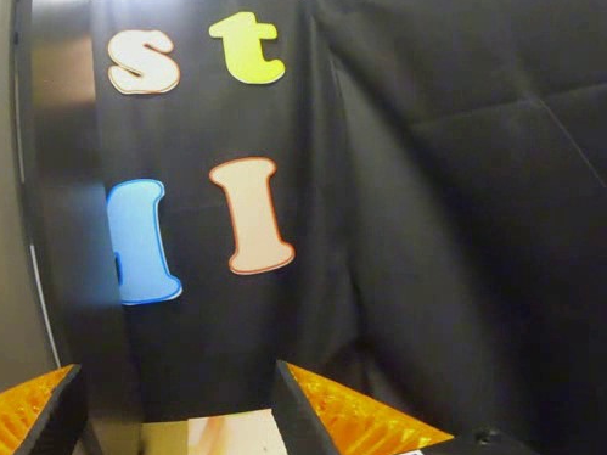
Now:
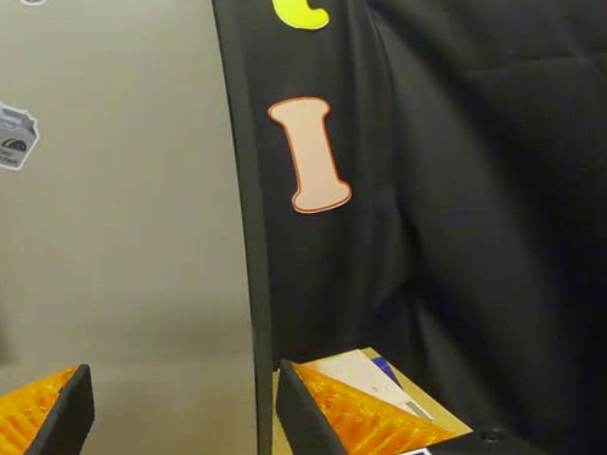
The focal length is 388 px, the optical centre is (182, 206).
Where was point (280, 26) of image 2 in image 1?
[231, 82]
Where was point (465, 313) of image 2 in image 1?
[409, 376]
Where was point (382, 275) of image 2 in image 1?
[331, 332]
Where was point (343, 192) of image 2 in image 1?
[285, 253]
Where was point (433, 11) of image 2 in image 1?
[385, 56]
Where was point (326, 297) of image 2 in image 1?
[270, 352]
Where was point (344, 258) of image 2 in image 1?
[290, 318]
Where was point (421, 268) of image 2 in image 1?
[370, 327]
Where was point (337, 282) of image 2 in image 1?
[282, 339]
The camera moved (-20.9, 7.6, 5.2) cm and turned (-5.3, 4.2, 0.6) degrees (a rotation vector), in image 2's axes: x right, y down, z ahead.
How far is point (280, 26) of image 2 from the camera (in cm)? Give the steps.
In image 1: (231, 82)
Lens distortion: too large to triangulate
Estimated depth ≈ 91.7 cm
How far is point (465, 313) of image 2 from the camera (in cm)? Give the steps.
In image 1: (409, 376)
Lens distortion: too large to triangulate
Estimated depth ≈ 72.3 cm
